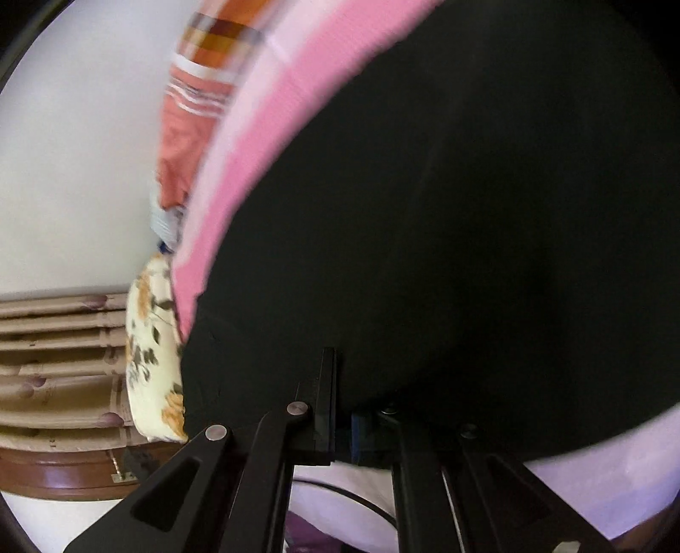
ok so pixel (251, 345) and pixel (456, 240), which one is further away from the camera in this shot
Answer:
Comparing pixel (251, 345) with pixel (456, 240), the object at greater depth is pixel (251, 345).
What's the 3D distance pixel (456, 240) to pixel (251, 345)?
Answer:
Straight-line distance, pixel (456, 240) to pixel (251, 345): 0.206 m.
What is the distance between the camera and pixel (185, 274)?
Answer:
The camera sees pixel (185, 274) at a depth of 0.546 m.
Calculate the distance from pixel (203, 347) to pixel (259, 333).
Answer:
The 3D distance between pixel (203, 347) and pixel (259, 333) comes to 0.169 m.
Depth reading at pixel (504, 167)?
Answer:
In this image, the depth of pixel (504, 167) is roughly 0.083 m.
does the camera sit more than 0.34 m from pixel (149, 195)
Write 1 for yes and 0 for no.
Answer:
1
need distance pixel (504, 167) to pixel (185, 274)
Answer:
Taking depth into account, pixel (504, 167) and pixel (185, 274) are 0.632 m apart.
